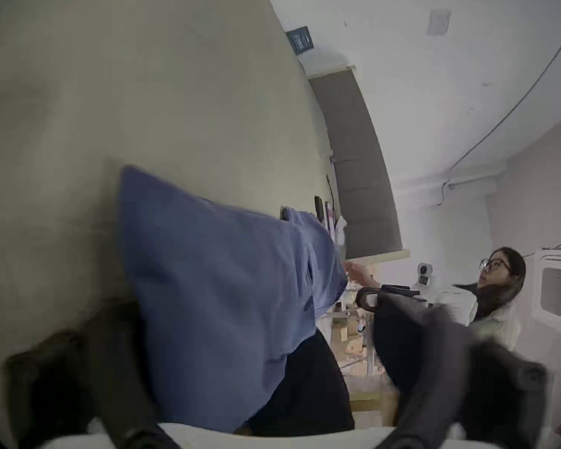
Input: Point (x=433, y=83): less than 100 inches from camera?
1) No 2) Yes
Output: 2
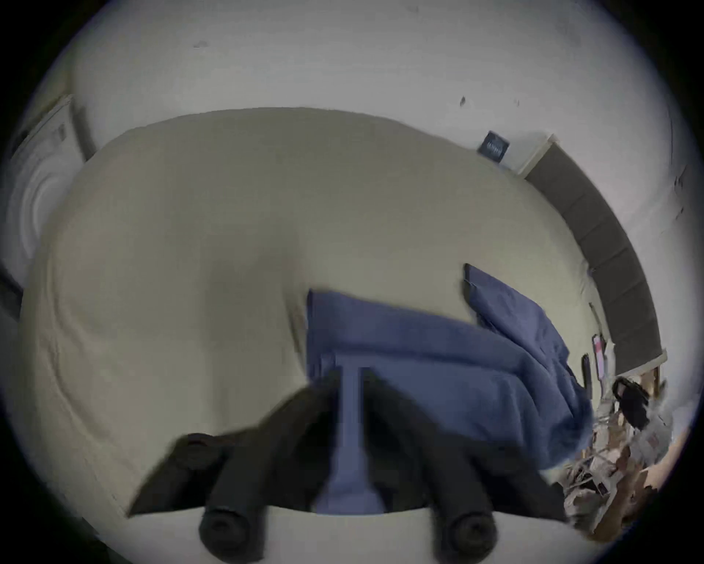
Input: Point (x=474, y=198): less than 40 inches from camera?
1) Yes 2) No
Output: 1
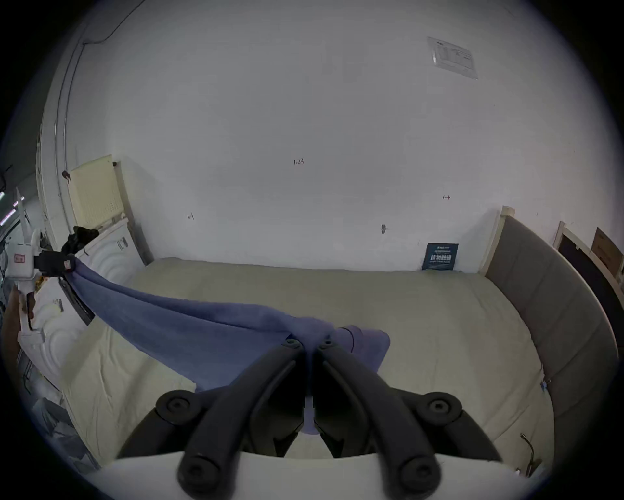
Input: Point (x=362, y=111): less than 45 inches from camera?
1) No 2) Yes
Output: 2
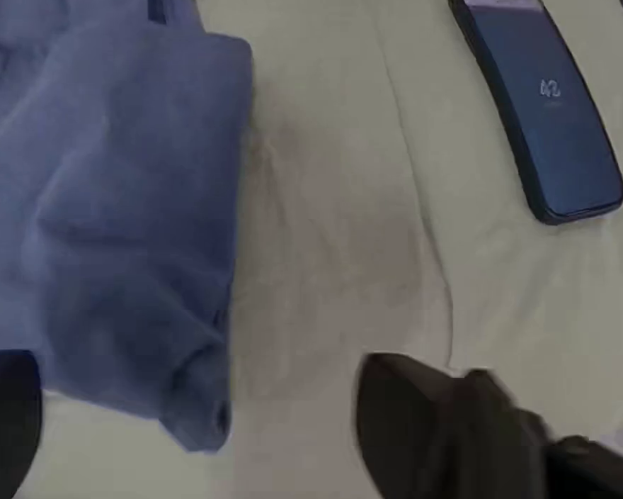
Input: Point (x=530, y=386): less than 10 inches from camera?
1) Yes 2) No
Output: 1
